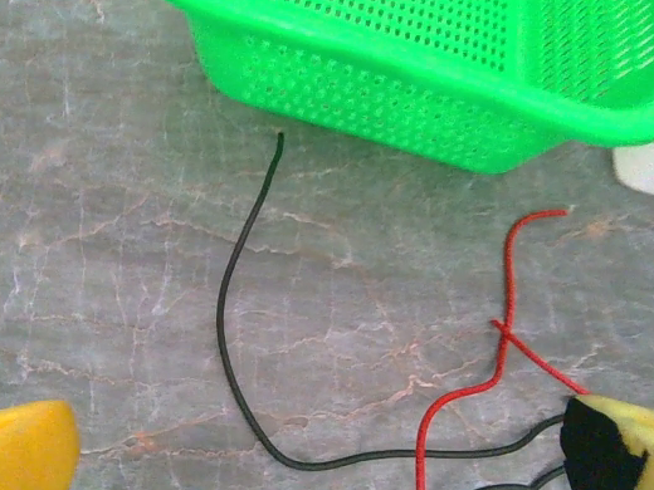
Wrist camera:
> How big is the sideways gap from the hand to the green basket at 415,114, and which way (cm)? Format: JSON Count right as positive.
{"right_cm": 4.6}
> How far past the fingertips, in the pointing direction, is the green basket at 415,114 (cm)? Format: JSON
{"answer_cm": 16.8}
